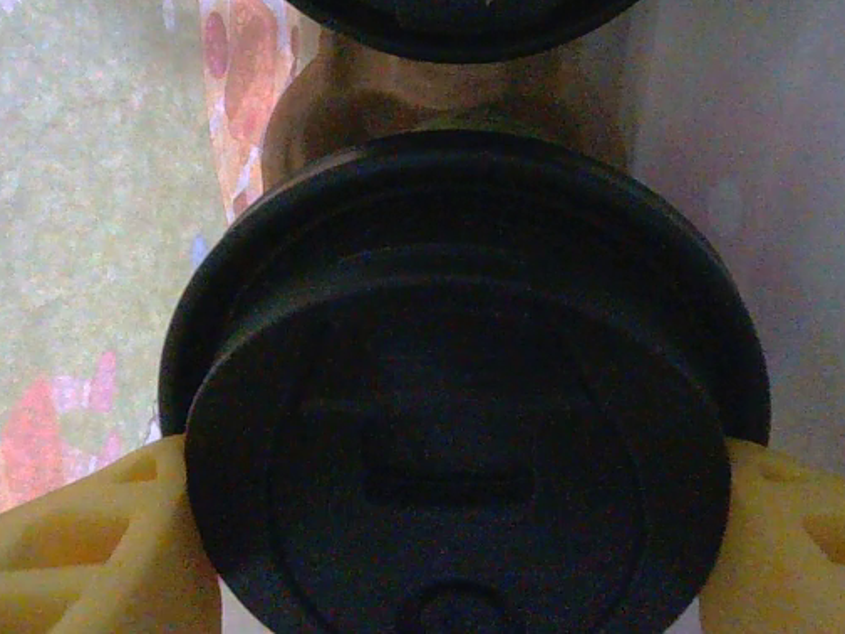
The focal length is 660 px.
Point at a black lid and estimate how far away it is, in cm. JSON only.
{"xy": [475, 364], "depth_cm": 7.0}
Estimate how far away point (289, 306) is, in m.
0.07
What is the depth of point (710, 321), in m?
0.09
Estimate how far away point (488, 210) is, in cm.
8.0
